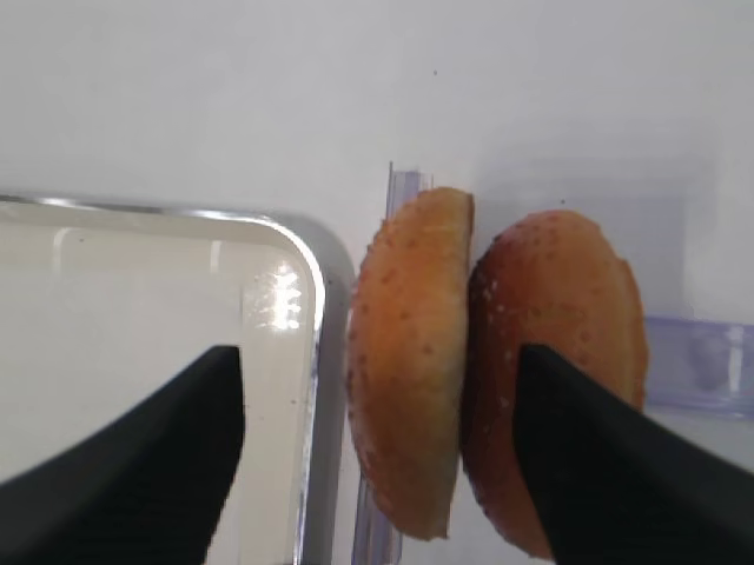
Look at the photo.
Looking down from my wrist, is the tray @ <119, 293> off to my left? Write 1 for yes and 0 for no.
1

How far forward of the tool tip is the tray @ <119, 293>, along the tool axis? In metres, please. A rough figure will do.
About 0.11 metres

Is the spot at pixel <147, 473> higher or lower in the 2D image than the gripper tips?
Lower

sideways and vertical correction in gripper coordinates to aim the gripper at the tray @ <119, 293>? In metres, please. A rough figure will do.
Left: 0.10 metres, then down: 0.03 metres

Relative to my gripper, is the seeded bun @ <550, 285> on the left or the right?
Right

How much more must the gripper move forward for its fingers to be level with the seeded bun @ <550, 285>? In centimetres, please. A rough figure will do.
About 2 centimetres

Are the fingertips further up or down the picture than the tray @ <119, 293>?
Down

